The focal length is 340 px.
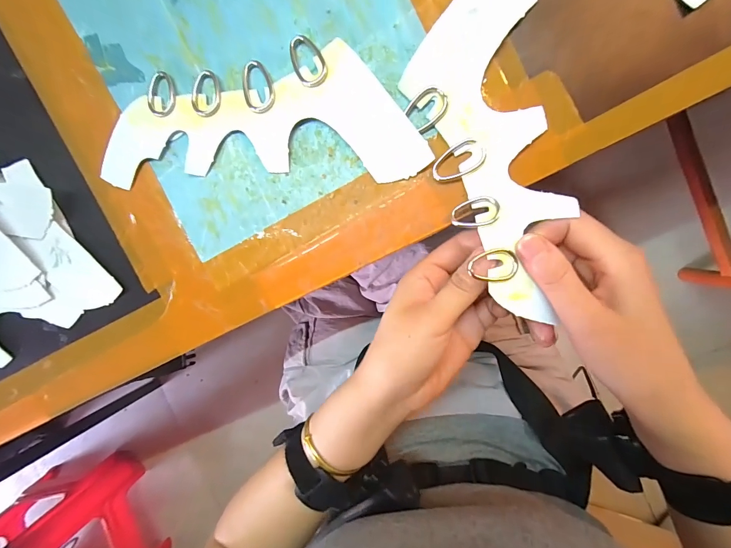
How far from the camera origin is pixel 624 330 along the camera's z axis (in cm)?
17.9

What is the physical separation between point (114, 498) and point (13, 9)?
1.316 meters

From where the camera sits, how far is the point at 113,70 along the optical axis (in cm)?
24.0

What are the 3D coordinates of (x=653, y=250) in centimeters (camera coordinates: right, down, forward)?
(75.9, -6.3, 90.1)

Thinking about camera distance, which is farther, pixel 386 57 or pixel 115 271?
pixel 115 271

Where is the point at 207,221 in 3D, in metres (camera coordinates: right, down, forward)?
(-0.112, -0.037, 0.242)

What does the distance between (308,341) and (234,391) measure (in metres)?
0.900

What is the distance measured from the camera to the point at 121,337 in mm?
265

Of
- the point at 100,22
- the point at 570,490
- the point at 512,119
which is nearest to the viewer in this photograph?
the point at 512,119

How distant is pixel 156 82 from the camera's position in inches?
9.21

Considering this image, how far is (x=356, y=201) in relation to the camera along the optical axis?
22.8cm

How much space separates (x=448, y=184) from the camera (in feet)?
0.714

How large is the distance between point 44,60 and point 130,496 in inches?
51.51

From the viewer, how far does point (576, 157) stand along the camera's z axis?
0.684ft

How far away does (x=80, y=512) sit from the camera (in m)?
0.985

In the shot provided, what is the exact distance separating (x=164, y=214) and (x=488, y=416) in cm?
32.2

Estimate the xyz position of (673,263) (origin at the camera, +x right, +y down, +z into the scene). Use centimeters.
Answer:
(78.5, -2.8, 87.2)

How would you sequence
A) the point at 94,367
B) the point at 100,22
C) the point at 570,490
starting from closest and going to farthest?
the point at 100,22, the point at 94,367, the point at 570,490

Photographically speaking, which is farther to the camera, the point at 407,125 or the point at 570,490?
the point at 570,490

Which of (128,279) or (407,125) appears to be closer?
(407,125)

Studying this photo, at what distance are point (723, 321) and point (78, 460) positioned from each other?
2.038 meters

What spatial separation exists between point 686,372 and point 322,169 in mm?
239

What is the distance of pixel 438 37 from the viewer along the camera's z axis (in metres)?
0.202
